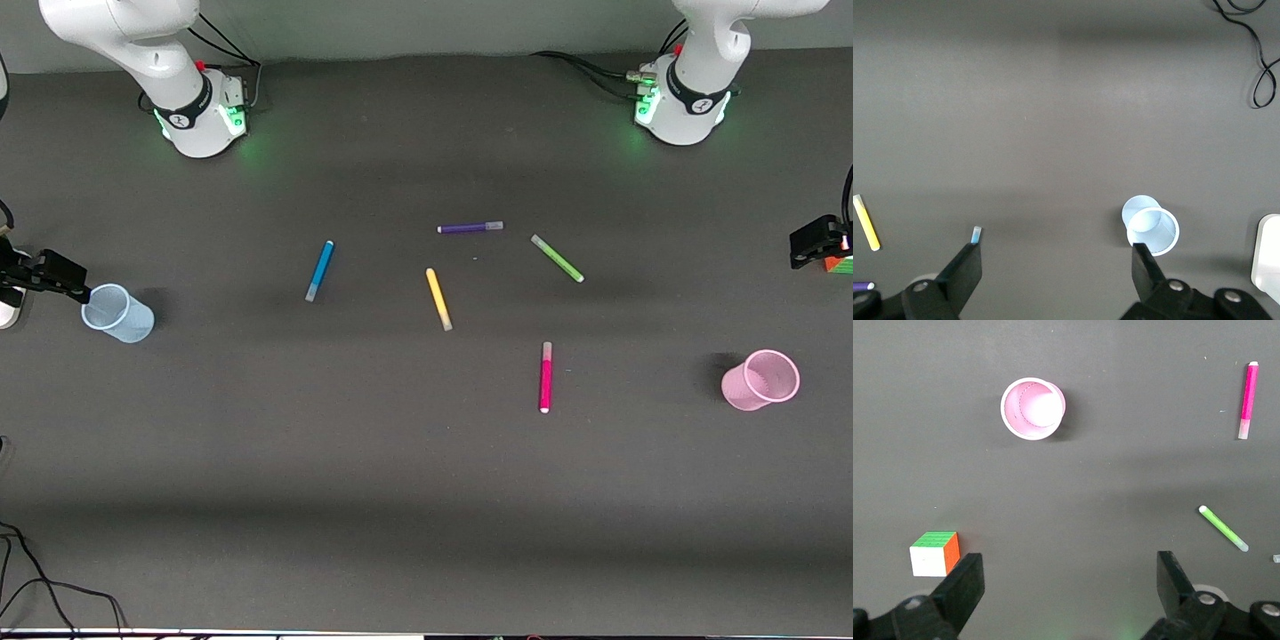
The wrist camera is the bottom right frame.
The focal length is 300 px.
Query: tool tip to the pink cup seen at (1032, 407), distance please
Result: 15.8 inches
